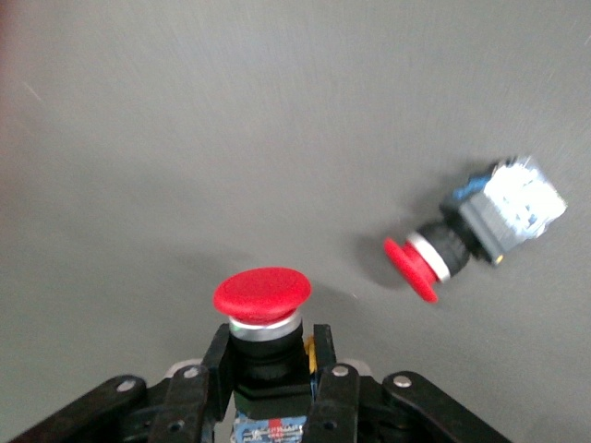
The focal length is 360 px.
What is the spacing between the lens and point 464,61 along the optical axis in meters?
0.185

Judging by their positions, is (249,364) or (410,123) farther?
(410,123)

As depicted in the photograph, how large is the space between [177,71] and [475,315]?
217mm

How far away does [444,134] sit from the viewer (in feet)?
0.627

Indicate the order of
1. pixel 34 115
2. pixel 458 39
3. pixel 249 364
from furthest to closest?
pixel 34 115 > pixel 458 39 > pixel 249 364

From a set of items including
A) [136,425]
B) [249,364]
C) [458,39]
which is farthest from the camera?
[458,39]

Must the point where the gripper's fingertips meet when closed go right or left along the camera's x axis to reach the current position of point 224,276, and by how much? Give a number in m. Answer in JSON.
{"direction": "left", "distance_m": 0.033}

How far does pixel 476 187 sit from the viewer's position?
174mm

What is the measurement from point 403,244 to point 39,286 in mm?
223

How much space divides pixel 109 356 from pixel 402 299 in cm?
18.5

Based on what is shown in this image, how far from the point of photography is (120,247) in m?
0.214

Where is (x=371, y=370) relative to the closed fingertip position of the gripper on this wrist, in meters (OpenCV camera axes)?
(0.054, 0.025, 0.049)

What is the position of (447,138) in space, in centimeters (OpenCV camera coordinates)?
(8.0, -4.7, 19.1)

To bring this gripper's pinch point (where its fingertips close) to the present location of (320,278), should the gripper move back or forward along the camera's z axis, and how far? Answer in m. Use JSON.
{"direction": "forward", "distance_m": 0.043}

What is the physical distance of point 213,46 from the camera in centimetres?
19.3

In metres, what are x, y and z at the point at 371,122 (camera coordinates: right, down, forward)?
(0.040, -0.056, 0.193)

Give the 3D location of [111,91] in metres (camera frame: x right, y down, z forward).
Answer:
(-0.106, -0.076, 0.200)

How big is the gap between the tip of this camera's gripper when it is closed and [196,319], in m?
0.074

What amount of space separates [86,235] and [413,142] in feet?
0.648

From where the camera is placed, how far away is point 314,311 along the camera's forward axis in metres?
0.211

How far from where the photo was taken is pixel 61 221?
0.214 m

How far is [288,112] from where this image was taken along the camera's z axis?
0.195m

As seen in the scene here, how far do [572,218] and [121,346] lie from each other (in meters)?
0.273

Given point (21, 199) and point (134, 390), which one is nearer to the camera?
point (134, 390)

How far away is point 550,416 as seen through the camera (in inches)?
8.26

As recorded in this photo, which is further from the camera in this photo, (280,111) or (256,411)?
(280,111)

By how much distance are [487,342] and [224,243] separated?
163 mm
